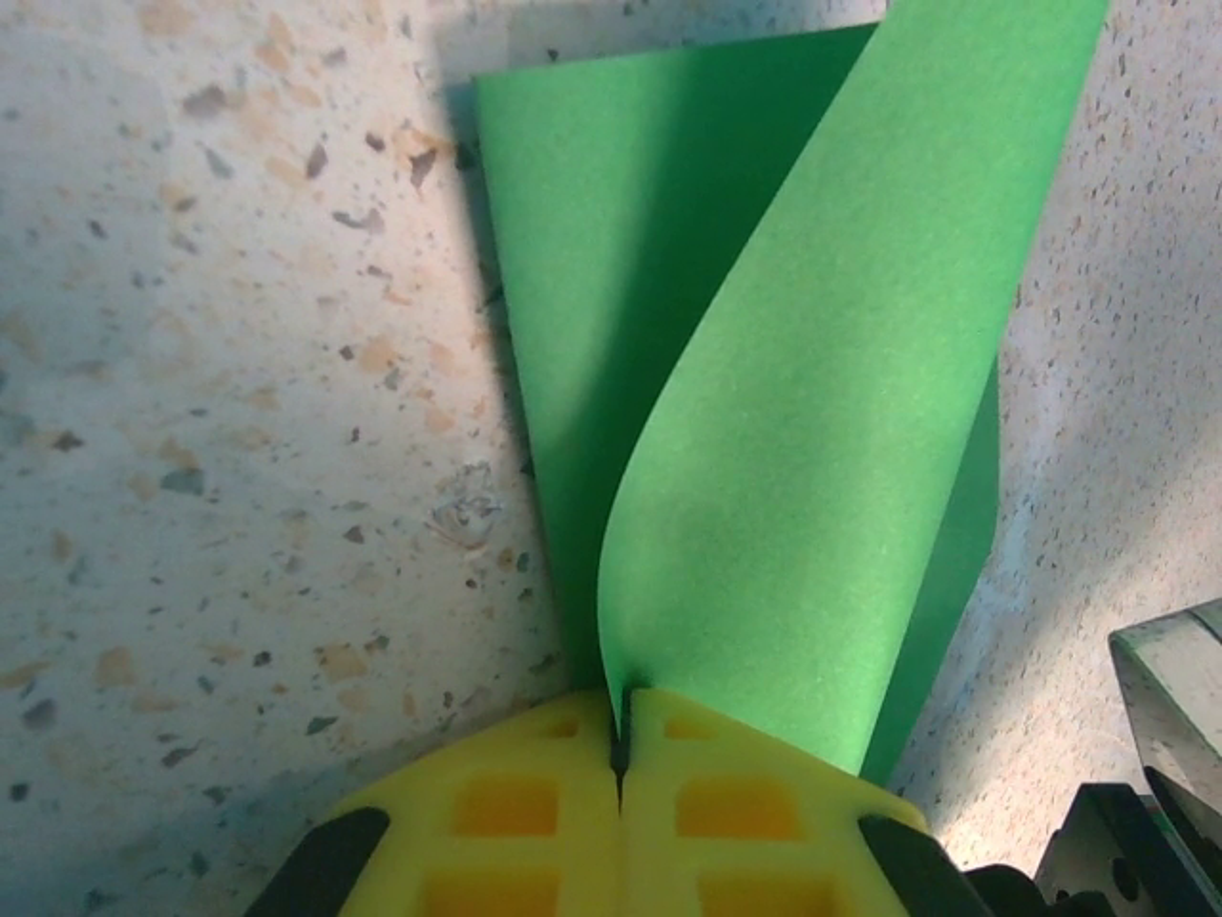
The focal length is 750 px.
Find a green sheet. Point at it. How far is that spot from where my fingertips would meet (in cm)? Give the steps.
Where the fingertips would meet: pixel (621, 730), depth: about 9.3 cm
Green sheet: pixel (760, 239), depth: about 7.1 cm
Forward = object depth - fingertip depth = 7.1 - 9.3 = -2.2 cm
Right of the fingertips: about 1.3 cm
Down from the fingertips: about -5.5 cm
Distance = sqrt(forward^2 + right^2 + down^2) = sqrt((-2.2)^2 + 1.3^2 + (-5.5)^2) = 6.1 cm
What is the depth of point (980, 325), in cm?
8.0
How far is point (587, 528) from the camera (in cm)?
8.0
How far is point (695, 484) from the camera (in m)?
0.08
